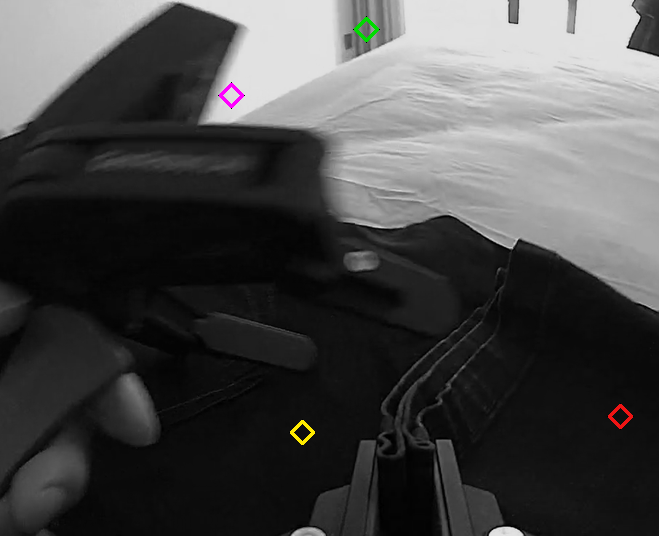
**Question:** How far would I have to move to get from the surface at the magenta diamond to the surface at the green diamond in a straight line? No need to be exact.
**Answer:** Roughly 1063 mm.

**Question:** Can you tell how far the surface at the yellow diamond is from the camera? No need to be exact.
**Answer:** Roughly 234 mm.

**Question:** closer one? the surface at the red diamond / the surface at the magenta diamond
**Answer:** The surface at the red diamond.

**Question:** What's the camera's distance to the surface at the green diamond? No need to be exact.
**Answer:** Roughly 2220 mm.

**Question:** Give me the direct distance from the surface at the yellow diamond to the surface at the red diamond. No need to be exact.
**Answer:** Roughly 175 mm.

